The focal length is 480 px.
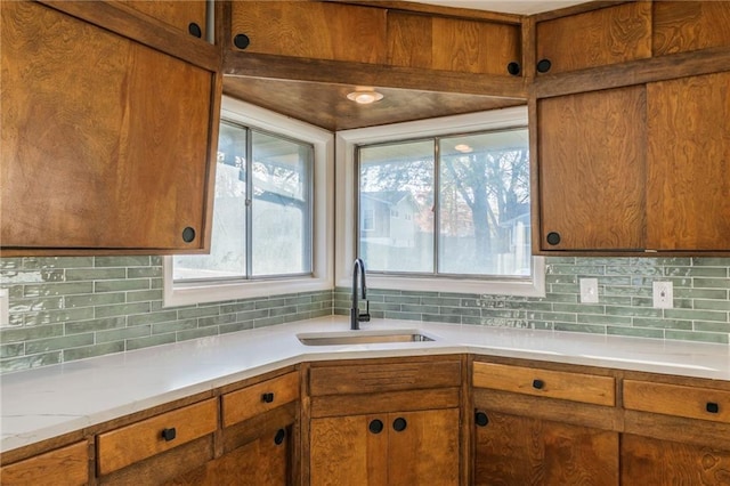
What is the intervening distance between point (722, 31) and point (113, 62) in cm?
231

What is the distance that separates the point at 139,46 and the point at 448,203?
180 cm

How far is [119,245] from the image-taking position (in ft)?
5.39

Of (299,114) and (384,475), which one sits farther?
(299,114)

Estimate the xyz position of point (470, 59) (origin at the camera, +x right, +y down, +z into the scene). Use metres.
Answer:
(0.51, -0.88, 2.31)

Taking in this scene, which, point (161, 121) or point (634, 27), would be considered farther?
point (634, 27)

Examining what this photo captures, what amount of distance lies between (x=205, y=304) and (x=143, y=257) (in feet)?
1.31

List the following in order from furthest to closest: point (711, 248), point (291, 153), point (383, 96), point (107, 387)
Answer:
point (291, 153) > point (383, 96) > point (711, 248) > point (107, 387)

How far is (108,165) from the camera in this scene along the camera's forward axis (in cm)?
159

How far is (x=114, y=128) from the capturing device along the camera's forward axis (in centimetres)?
160

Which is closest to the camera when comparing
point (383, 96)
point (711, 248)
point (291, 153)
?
point (711, 248)

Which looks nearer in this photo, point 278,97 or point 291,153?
point 278,97

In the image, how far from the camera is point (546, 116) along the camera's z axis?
2287 mm

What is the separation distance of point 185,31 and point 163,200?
66cm

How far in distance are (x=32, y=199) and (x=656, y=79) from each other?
236 centimetres

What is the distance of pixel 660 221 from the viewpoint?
6.63ft

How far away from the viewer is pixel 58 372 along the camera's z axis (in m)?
1.64

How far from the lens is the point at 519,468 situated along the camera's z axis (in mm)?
2051

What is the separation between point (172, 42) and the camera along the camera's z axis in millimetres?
1770

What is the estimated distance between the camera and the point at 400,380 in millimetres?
2066

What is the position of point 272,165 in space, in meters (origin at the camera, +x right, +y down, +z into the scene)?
(-0.54, -0.45, 2.81)

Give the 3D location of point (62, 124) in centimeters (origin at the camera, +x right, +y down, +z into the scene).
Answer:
(-92, -36, 146)

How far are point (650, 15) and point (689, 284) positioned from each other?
121 centimetres
